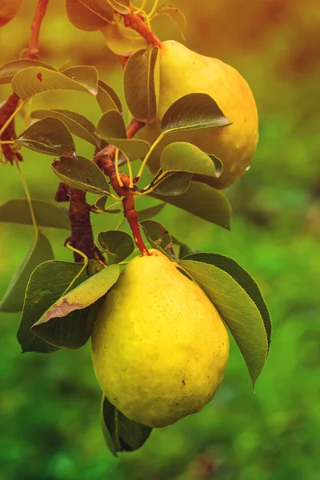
Roughly how far is the leaf stem at <29, 199> from the spot at <78, 173> in the actual scene?
11.0 cm
i need the depth for the leaf stem at <29, 199>
It's about 65.7 cm away.
Guess how far the yellow pear at <158, 344> is from the lens.
Its depth is about 53.9 cm.
Measure the green leaf at <234, 312> to the yellow pear at <158, 344>, straight line.
About 4.8 cm apart.
Check whether the distance from the camera to the green leaf at <234, 312> exceeds 130 cm. Answer yes or no.
no
Depth reading at the spot at <125, 280>?
It's roughly 56.6 cm from the lens.
What is the depth value of the spot at <62, 283>?
It's about 55.8 cm away.
Find the distance between the spot at <159, 354> and the camera.
About 53.9 cm.
